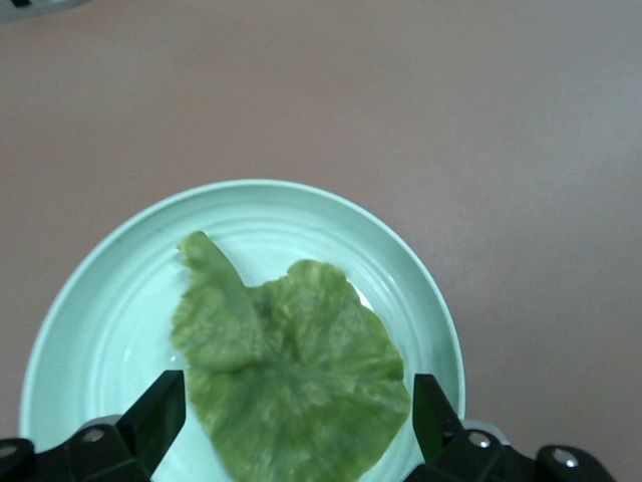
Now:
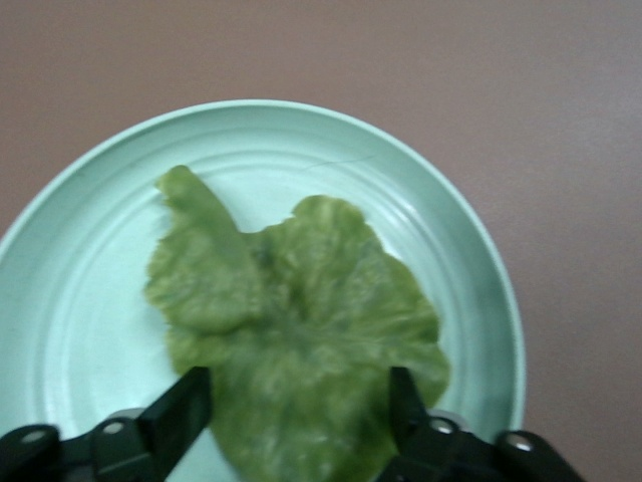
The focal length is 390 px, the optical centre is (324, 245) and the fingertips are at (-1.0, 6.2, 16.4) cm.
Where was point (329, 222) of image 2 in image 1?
[317, 281]
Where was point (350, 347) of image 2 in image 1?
[331, 384]
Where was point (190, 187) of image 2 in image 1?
[206, 251]
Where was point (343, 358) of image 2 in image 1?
[325, 393]
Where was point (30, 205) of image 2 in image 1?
[80, 267]
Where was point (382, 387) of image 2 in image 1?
[357, 415]
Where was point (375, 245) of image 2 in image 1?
[354, 299]
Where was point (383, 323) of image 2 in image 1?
[358, 365]
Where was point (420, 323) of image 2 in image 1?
[387, 365]
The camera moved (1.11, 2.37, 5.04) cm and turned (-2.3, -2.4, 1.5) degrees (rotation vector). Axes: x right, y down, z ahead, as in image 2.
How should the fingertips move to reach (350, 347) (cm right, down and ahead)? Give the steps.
In image 1: (331, 384)
Lens distortion: small
With the camera's turn undone = (331, 384) rotated by (2.3, 2.4, -1.5) degrees = (351, 366)
Parallax in y = 366 − 347 = 19 px
Pixels from centre = 366 − 245 = 121 px
Depth = (focal length × move down − pixels from centre × move ahead) / parallax = (390 × 2.37 − 121 × 5.04) / 19 = (924.3 − 609.84) / 19 = 314.46 / 19 = 16.6 cm
Right of the camera = (x − centre x) × depth / focal length = (350 − 324) × 16.6 / 390 = 1.1 cm
Down from the camera = (y − centre y) × depth / focal length = (347 − 245) × 16.6 / 390 = 4.3 cm
Offset = (right, down, depth) − fingertips = (1.1, 4.3, 16.6) − (-1.0, 6.2, 16.4) = (2.1, -1.9, 0.2) cm
Is that point where the fingertips would close? no
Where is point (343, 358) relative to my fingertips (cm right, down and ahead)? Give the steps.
In image 1: (325, 393)
Lens distortion: small
With the camera's turn undone = (325, 393) rotated by (2.3, 2.4, -1.5) degrees = (345, 375)
Parallax in y = 375 − 358 = 17 px
Pixels from centre = 375 − 245 = 130 px
Depth = (focal length × move down − pixels from centre × move ahead) / parallax = (390 × 2.37 − 130 × 5.04) / 17 = (924.3 − 655.2) / 17 = 269.1 / 17 = 15.8 cm
Right of the camera = (x − centre x) × depth / focal length = (343 − 324) × 15.8 / 390 = 0.8 cm
Down from the camera = (y − centre y) × depth / focal length = (358 − 245) × 15.8 / 390 = 4.6 cm
Offset = (right, down, depth) − fingertips = (0.8, 4.6, 15.8) − (-1.0, 6.2, 16.4) = (1.8, -1.6, -0.6) cm
Is that point where the fingertips would close? maybe
